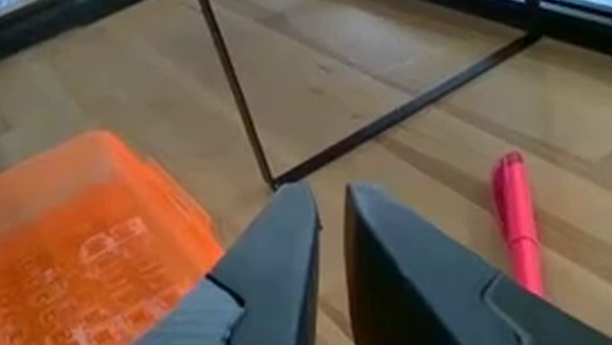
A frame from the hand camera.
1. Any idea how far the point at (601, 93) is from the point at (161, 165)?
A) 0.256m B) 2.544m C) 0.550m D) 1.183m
A) 0.256m
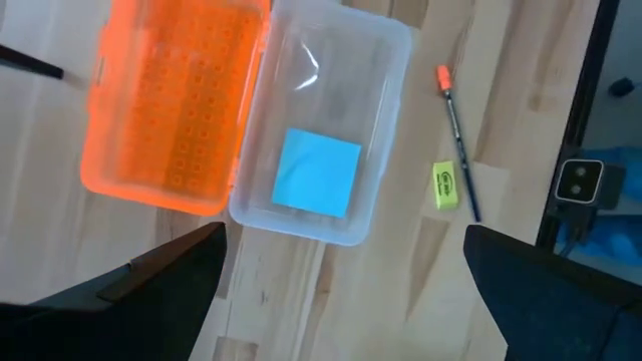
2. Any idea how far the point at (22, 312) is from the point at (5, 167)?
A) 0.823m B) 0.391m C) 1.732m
B) 0.391m
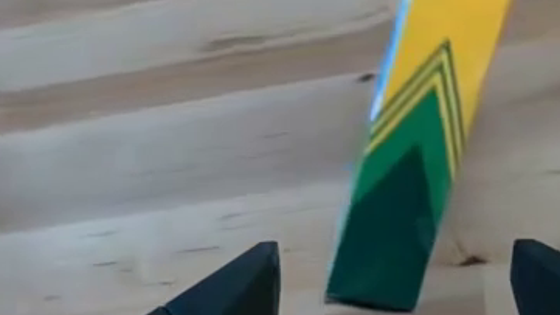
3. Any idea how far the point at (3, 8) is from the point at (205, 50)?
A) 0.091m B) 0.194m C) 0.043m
A) 0.091m
